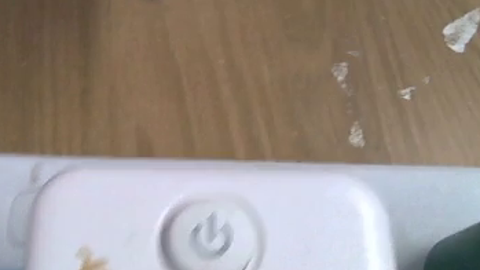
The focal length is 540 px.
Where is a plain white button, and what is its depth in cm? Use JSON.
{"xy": [211, 243], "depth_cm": 7.9}
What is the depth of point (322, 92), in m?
0.190
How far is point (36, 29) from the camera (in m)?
0.202
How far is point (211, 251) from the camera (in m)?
0.079
